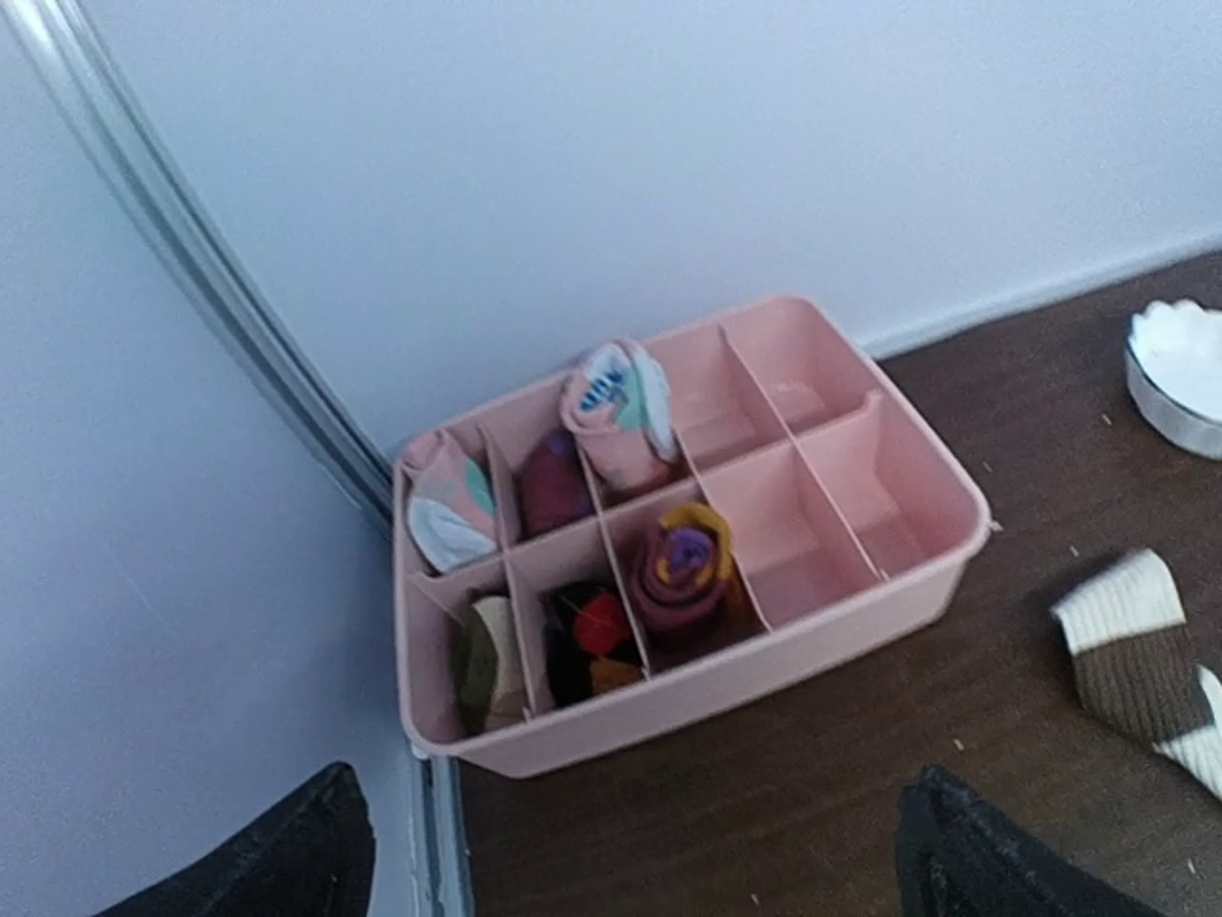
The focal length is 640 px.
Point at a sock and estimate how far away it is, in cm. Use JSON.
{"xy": [451, 511], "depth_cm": 37.7}
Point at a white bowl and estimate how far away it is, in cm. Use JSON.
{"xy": [1173, 358], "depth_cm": 37.4}
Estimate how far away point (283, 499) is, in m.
0.388
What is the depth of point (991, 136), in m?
0.378
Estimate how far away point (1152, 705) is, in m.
0.238
